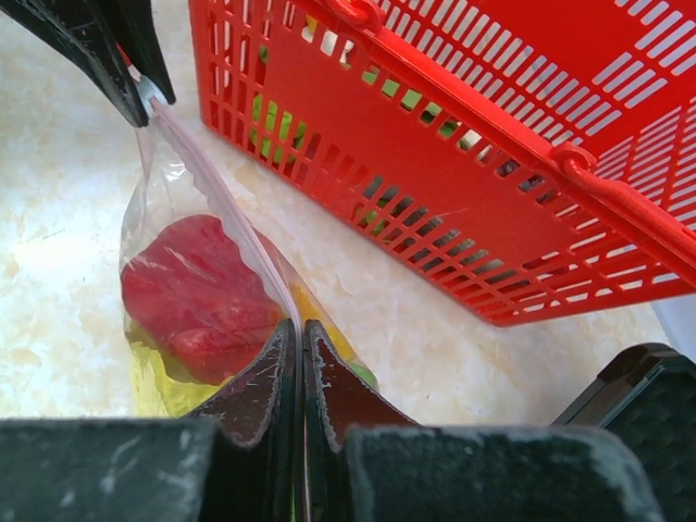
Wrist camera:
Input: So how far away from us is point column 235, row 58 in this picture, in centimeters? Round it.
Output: That's 36cm.
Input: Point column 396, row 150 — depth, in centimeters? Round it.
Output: The depth is 35cm.
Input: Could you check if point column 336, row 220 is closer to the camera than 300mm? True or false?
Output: false
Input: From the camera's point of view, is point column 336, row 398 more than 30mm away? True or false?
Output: true
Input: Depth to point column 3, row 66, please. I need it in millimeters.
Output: It's about 428mm away.
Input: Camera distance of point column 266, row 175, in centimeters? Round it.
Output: Its depth is about 48cm.
